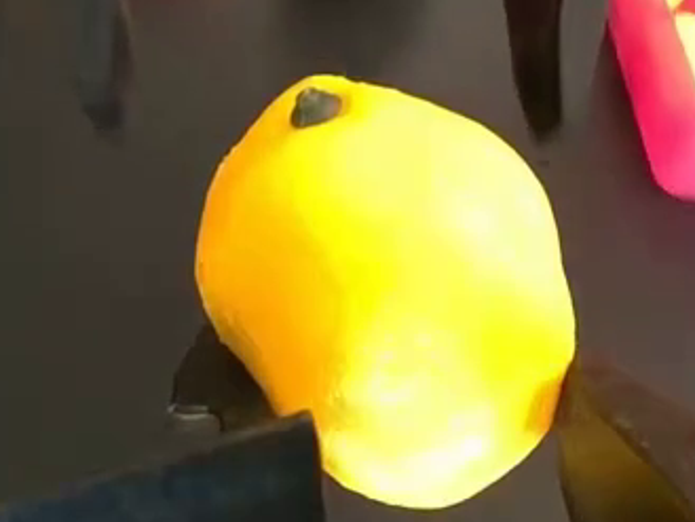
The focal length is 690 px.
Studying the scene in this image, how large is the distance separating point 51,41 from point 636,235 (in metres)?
0.347

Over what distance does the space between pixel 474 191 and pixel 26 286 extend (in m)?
0.280

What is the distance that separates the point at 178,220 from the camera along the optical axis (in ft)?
1.139

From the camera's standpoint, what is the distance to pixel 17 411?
28.9cm

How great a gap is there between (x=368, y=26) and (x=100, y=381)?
27.4cm

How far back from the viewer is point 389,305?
0.083 meters

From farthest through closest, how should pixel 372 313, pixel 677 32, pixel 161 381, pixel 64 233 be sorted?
pixel 677 32, pixel 64 233, pixel 161 381, pixel 372 313

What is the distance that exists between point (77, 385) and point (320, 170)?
24.1 cm

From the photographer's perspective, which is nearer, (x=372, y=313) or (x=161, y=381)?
(x=372, y=313)

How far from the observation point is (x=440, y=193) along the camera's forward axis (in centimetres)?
8.9

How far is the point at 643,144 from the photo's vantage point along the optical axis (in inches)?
16.15

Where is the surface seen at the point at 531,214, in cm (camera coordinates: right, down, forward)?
(2.6, -0.7, 9.6)

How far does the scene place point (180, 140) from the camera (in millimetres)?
376

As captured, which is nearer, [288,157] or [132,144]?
[288,157]

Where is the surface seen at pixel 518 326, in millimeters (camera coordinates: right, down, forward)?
(22, 8, 88)

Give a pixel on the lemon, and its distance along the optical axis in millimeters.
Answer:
(383, 322), 83 millimeters

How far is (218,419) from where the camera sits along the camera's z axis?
2.96 inches

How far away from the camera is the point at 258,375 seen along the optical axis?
90 millimetres
